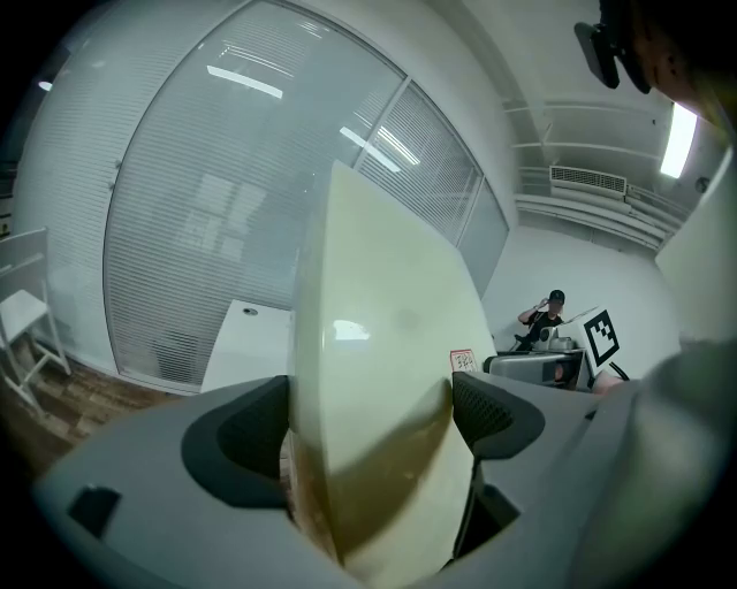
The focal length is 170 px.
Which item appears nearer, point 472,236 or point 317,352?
point 317,352

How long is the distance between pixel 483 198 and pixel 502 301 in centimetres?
128.0

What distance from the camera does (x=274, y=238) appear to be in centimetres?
70.6

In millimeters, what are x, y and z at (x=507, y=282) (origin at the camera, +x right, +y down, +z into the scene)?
(1744, -137, 1867)

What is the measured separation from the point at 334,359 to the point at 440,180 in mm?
1375

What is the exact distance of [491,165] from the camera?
1231 mm

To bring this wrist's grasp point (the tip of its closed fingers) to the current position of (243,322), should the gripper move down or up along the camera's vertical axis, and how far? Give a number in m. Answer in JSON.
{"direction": "down", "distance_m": 0.056}

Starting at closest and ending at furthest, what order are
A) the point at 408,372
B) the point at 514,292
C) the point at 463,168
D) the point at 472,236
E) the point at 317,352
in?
the point at 317,352 → the point at 408,372 → the point at 463,168 → the point at 472,236 → the point at 514,292

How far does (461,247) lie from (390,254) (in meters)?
1.574

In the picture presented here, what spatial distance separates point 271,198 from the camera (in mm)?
630

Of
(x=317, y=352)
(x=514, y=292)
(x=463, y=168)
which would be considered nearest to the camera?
(x=317, y=352)

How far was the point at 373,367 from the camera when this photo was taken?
0.077 meters

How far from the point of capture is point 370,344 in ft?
0.267

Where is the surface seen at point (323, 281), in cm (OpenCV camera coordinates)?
(-2.2, -0.6, 8.1)

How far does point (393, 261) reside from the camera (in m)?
0.112

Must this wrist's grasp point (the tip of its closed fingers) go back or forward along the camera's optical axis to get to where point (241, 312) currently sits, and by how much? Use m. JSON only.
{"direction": "forward", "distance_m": 0.488}

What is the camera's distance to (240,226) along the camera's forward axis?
23.86 inches

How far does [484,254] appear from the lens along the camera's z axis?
169.5 centimetres

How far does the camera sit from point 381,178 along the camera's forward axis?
845 mm

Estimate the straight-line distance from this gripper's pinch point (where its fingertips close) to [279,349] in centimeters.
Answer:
53.6

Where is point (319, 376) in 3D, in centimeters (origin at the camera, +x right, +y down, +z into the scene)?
(-2.0, 3.3, 6.2)

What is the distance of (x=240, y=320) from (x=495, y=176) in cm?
230.0

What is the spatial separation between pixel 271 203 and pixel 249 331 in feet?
1.757

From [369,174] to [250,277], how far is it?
0.782 m

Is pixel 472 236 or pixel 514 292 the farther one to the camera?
pixel 514 292

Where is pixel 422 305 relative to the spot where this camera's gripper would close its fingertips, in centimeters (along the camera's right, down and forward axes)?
(2.7, -4.5, 0.3)

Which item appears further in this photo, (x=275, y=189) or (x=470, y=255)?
(x=470, y=255)
